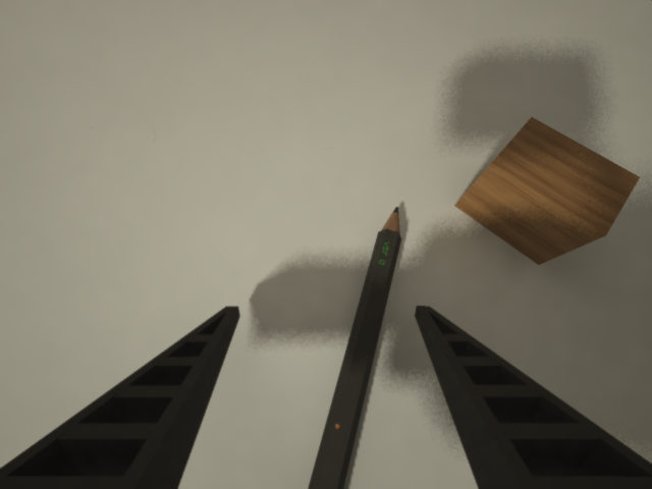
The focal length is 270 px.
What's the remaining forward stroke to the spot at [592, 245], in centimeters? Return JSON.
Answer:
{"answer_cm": 3}
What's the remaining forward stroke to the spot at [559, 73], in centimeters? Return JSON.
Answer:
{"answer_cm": 11}
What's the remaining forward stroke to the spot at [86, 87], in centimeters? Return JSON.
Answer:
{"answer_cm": 9}
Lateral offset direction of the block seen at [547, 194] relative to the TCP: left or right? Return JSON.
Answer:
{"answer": "right"}
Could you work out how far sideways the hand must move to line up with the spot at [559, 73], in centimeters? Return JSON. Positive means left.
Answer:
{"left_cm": -14}
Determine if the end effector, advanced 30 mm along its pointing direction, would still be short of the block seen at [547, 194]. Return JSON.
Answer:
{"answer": false}
